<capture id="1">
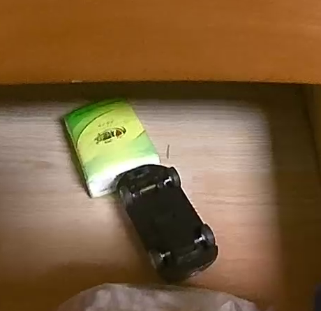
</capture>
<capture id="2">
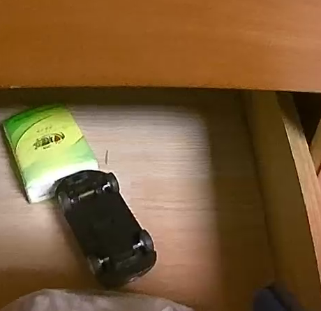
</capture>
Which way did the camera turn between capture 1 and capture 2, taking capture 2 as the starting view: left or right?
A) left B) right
A) left
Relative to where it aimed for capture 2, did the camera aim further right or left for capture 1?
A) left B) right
A) left
